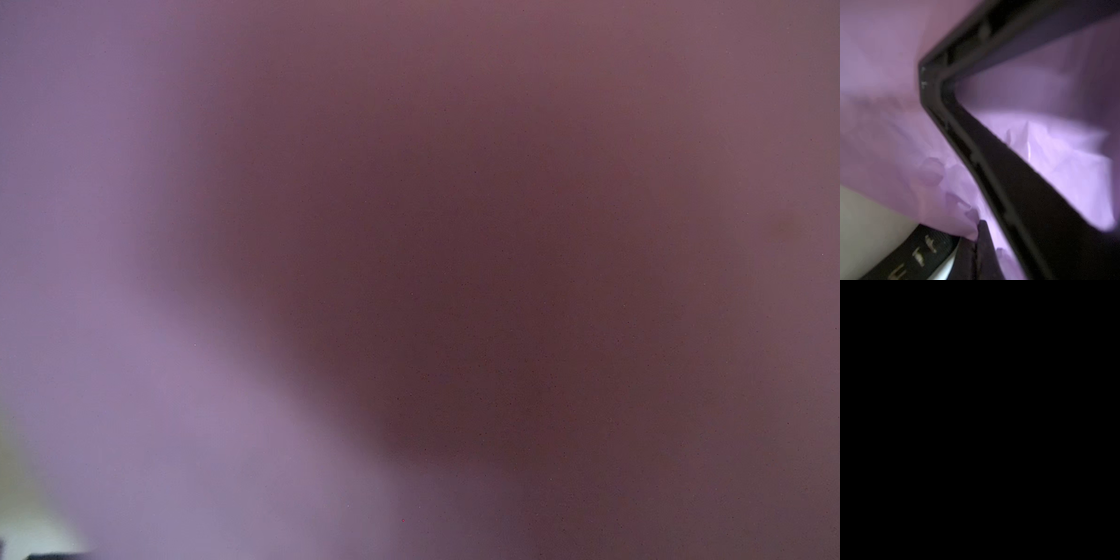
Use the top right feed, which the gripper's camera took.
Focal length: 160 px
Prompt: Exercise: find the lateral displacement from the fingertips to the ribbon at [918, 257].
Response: left by 0.028 m

